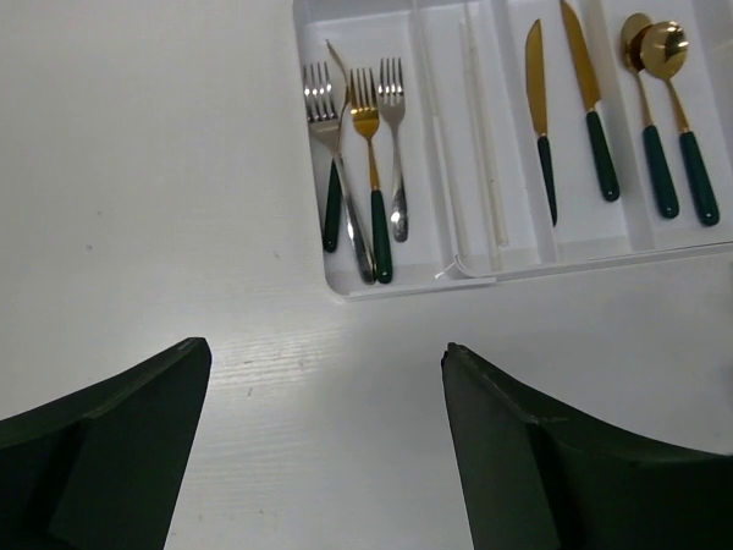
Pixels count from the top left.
- How far in the gripper's pointing direction does the white tray at (446,42) lie beyond the fingertips, in centimeters?
- 37.9cm
- Looking at the gripper, is the white tray at (446,42) off to its left or its right?
- right
